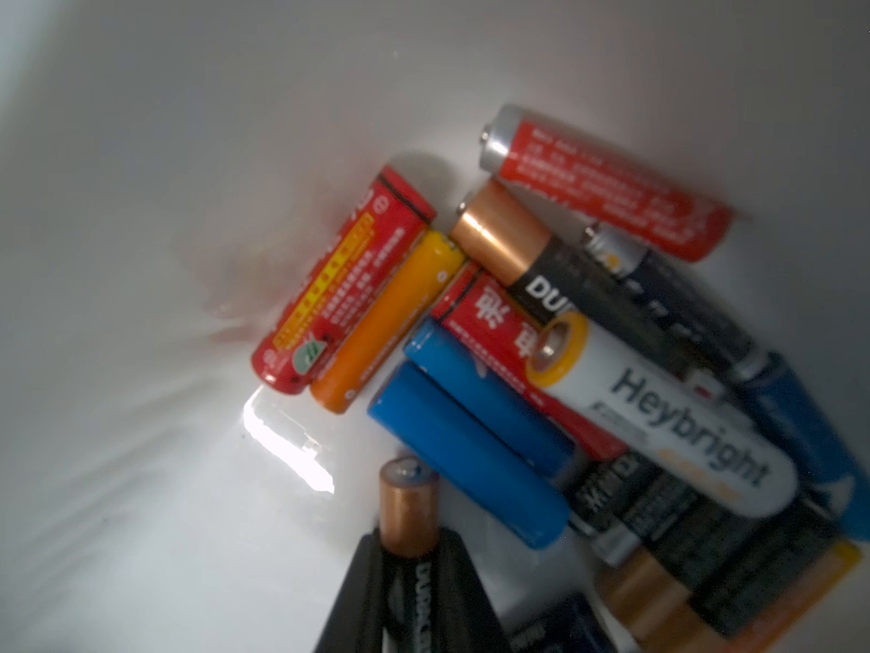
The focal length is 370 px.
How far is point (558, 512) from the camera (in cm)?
8.1
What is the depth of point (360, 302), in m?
0.077
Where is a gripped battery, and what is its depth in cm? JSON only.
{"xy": [408, 508], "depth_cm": 8.4}
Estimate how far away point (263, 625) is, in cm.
10.5
